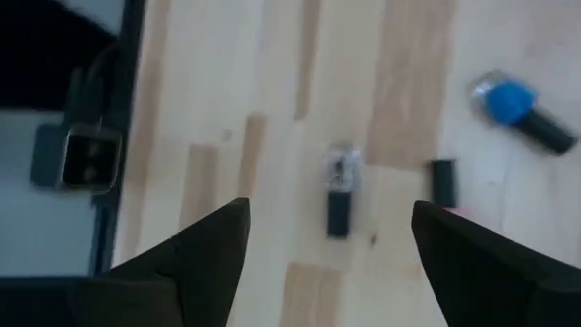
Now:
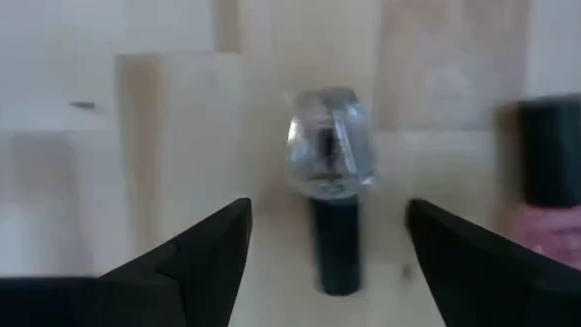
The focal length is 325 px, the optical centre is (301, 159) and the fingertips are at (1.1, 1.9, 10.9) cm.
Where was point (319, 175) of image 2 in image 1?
[333, 180]
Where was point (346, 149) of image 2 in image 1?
[347, 169]
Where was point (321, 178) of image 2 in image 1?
[333, 182]
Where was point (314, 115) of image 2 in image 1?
[334, 154]
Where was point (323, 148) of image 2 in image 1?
[336, 168]
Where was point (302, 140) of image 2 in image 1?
[328, 164]
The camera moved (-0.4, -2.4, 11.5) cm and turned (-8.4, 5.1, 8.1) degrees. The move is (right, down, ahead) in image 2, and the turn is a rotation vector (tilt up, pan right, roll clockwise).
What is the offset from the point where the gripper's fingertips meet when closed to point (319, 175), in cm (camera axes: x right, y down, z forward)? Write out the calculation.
Same point in image 1: (333, 180)
Lens distortion: small
Without the rotation = (333, 180) rotated by (8.4, -5.1, -8.1) degrees = (303, 130)
Shift in y = 130 - 175 = -45 px
Pixels from centre = 130 - 159 = -29 px
Depth = (focal length · move down - pixels from centre · move ahead) / shift = (325 · (-2.4) - (-29) · 11.5) / (-45) = (-780 - (-333.5)) / (-45) = -446.5 / (-45) = 9.9 cm
Right of the camera = (x - centre x) · depth / focal length = (319 - 301) · 9.9 / 325 = 0.5 cm
Down from the camera = (y - centre y) · depth / focal length = (175 - 159) · 9.9 / 325 = 0.5 cm
Offset = (right, down, depth) - fingertips = (0.5, 0.5, 9.9) - (1.1, 1.9, 10.9) = (-0.6, -1.4, -1.0) cm
Is that point where the fingertips would close? maybe
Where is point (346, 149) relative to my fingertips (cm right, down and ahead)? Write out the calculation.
Same point in image 1: (347, 169)
Lens distortion: small
Without the rotation = (347, 169) rotated by (8.4, -5.1, -8.1) degrees = (316, 117)
Shift in y = 117 - 149 = -32 px
Pixels from centre = 117 - 159 = -42 px
Depth = (focal length · move down - pixels from centre · move ahead) / shift = (325 · (-2.4) - (-42) · 11.5) / (-32) = (-780 - (-483)) / (-32) = -297 / (-32) = 9.3 cm
Right of the camera = (x - centre x) · depth / focal length = (346 - 301) · 9.3 / 325 = 1.3 cm
Down from the camera = (y - centre y) · depth / focal length = (149 - 159) · 9.3 / 325 = -0.3 cm
Offset = (right, down, depth) - fingertips = (1.3, -0.3, 9.3) - (1.1, 1.9, 10.9) = (0.2, -2.2, -1.6) cm
Is that point where the fingertips would close? no
